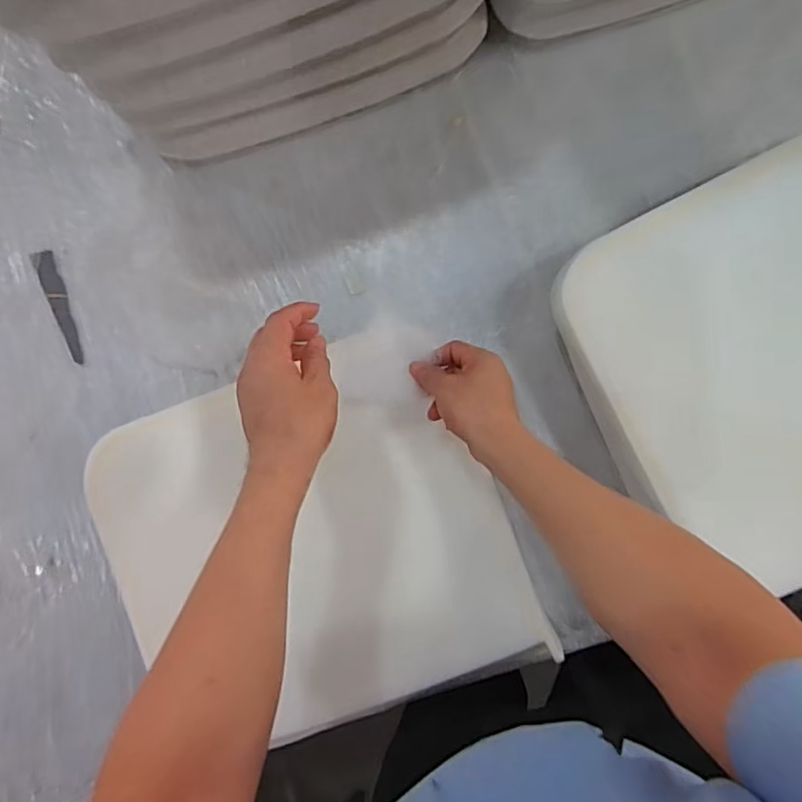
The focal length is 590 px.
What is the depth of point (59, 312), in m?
0.759
